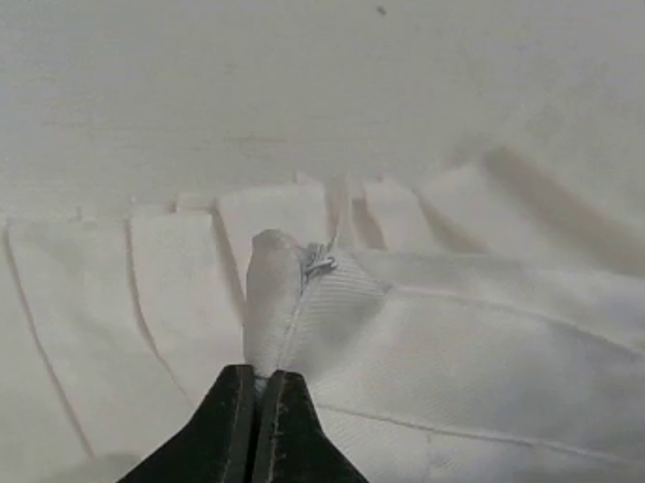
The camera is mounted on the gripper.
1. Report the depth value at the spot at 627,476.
~29.9 centimetres
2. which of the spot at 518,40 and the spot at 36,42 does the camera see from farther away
the spot at 518,40
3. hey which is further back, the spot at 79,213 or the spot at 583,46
the spot at 583,46
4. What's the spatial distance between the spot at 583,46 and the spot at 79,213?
~51.3 centimetres
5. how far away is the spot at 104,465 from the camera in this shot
~30.1 centimetres
